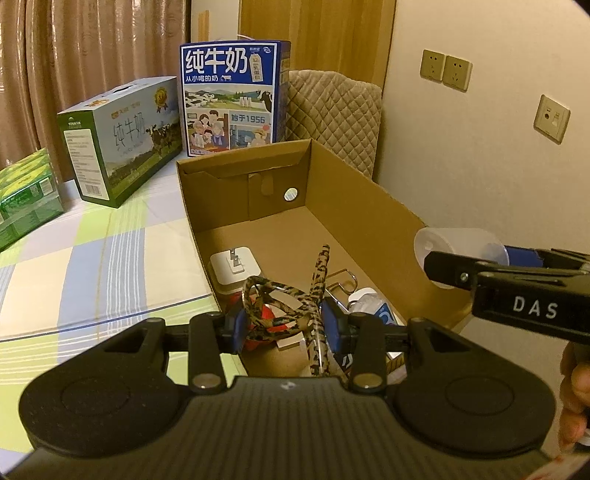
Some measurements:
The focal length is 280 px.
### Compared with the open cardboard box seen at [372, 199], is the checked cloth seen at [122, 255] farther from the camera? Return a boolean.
true

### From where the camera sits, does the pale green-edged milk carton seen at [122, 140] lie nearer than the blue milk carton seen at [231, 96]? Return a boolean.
true

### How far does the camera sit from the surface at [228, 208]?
The depth is 0.411 meters.

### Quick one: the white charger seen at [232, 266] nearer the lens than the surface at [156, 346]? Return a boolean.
false

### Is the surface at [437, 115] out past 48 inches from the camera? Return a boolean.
false

